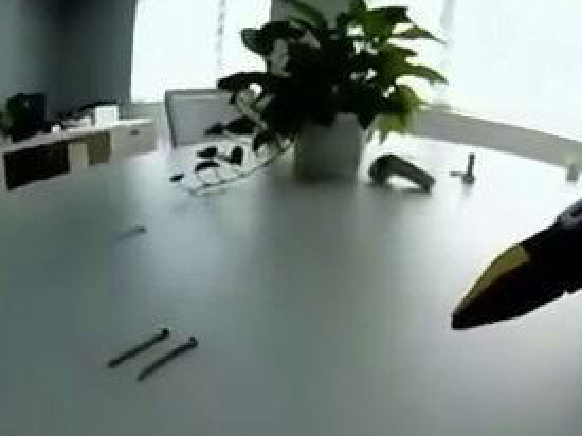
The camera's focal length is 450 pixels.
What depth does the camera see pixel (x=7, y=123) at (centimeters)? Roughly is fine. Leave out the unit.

269

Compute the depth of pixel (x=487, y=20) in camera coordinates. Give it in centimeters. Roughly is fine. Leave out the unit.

211

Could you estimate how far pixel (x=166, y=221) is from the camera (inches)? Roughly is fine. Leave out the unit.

23

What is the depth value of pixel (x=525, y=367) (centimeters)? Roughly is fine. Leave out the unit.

26

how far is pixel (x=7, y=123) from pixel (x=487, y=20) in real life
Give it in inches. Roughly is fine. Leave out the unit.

120

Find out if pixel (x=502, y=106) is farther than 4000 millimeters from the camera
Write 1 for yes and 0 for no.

0

